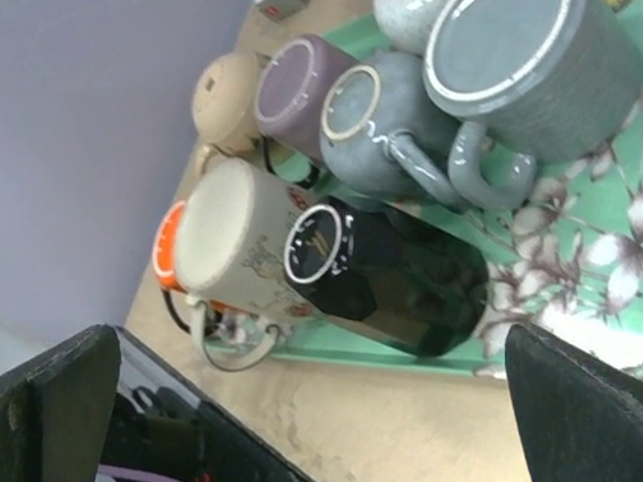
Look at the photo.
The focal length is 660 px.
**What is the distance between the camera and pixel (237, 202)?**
453mm

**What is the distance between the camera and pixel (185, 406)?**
621mm

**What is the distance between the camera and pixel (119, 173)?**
788mm

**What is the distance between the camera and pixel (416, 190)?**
436mm

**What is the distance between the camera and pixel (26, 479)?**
101mm

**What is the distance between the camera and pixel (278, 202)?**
456mm

